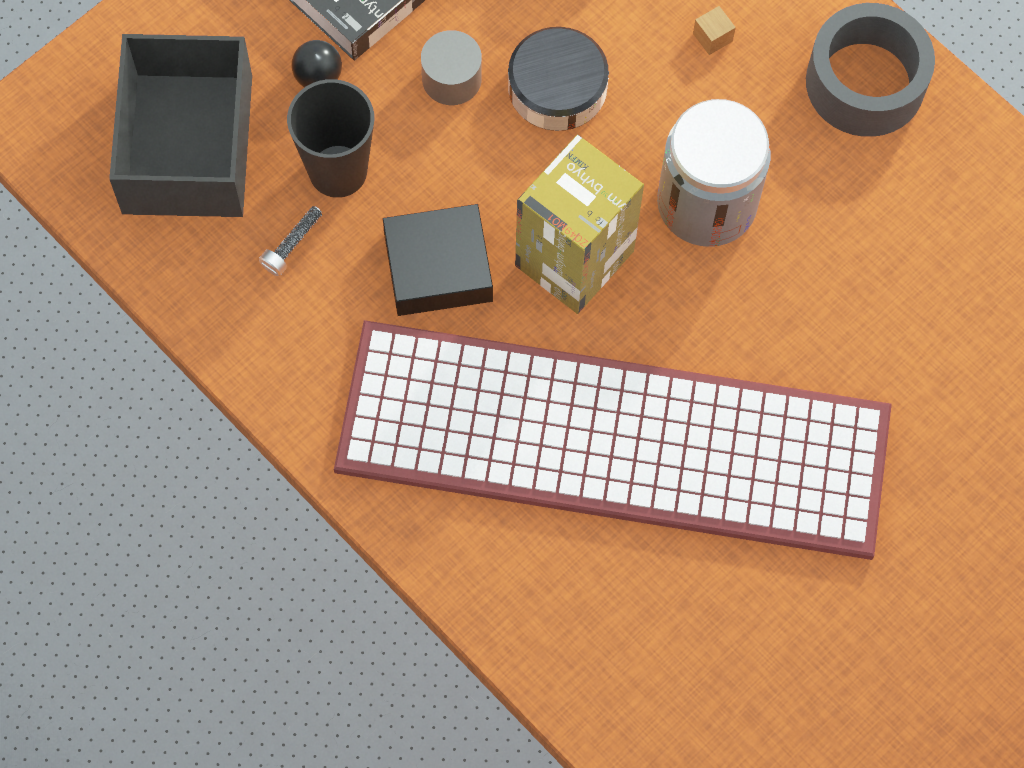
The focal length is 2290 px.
[INFO] the bin seen at (181, 125) z-depth: 194 cm.
[INFO] direct distance the bin seen at (181, 125)–pixel (464, 270): 28 cm.
[INFO] pixel (600, 307) camera range: 189 cm.
[INFO] viewer distance to the jar seen at (713, 172): 181 cm.
[INFO] the keyboard seen at (616, 439) camera distance: 183 cm.
[INFO] pixel (974, 269) distance from viewpoint: 191 cm.
[INFO] depth reading for pixel (302, 523): 265 cm.
